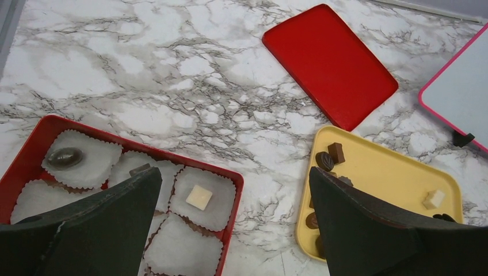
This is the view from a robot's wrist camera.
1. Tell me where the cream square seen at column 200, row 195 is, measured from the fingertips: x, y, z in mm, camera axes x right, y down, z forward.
[-54, 54, 187]
